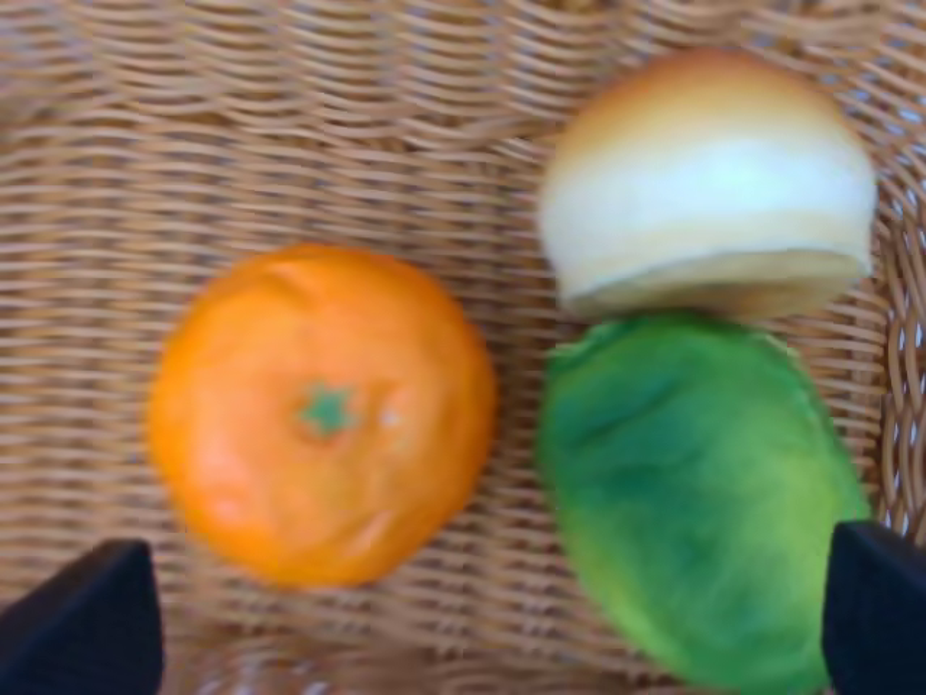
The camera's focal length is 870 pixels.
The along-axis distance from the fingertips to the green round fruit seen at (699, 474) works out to 1.6 in.
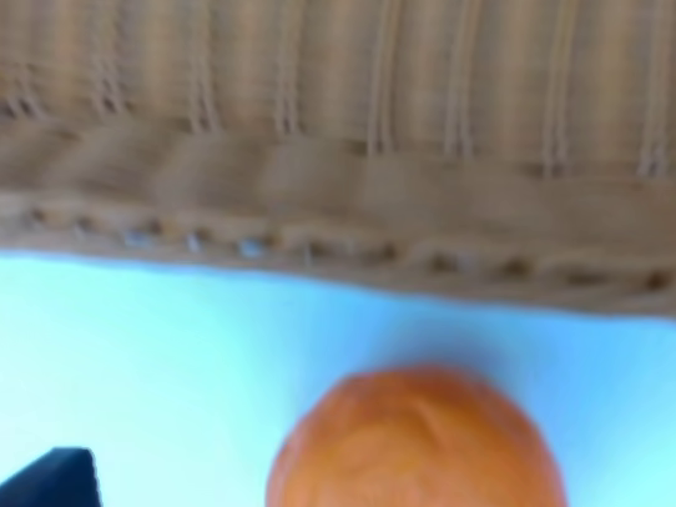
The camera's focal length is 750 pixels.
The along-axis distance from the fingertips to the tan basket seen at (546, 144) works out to 3.9 in.
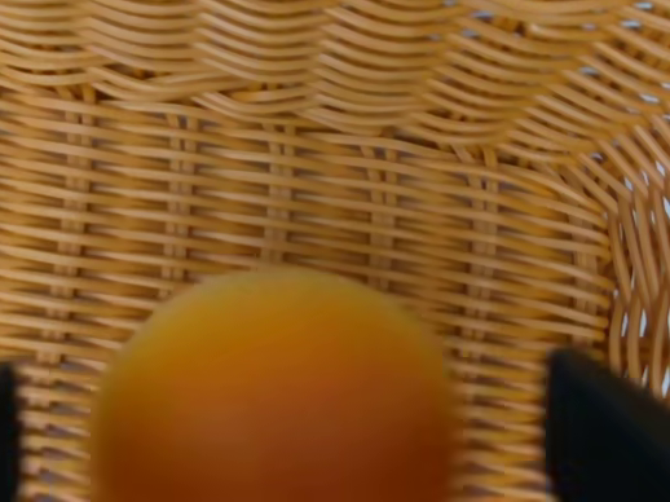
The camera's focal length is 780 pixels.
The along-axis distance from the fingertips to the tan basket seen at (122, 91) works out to 3.1 in.
